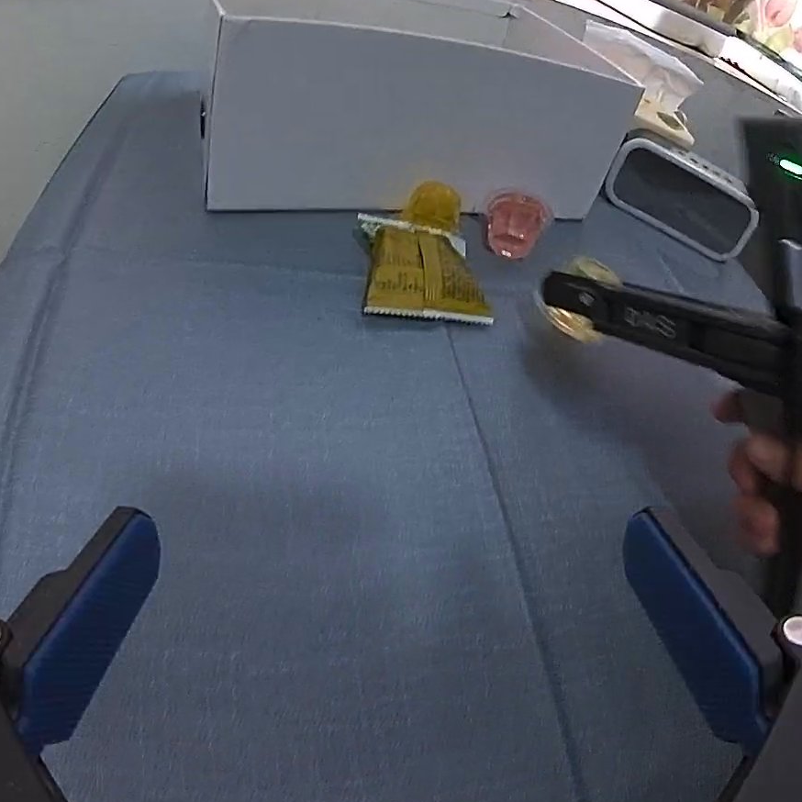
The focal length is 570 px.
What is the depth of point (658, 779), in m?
0.152
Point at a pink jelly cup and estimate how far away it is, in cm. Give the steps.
Position in the image: (514, 228)
Endpoints: (486, 205), (537, 240)
Apparent span = sqrt((537 - 486)**2 + (240 - 205)**2) = 62 px
Physical span ~ 4.0 cm
Distance = focal length * physical span / apparent span = 570 * 4.0 / 62 = 36.8 cm
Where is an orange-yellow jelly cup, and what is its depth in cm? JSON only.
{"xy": [431, 205], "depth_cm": 34.0}
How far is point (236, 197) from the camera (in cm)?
31.8
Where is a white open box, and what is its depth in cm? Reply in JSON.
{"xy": [406, 117], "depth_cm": 31.2}
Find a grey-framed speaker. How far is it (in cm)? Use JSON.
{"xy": [682, 205], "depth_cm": 43.4}
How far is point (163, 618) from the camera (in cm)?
16.4
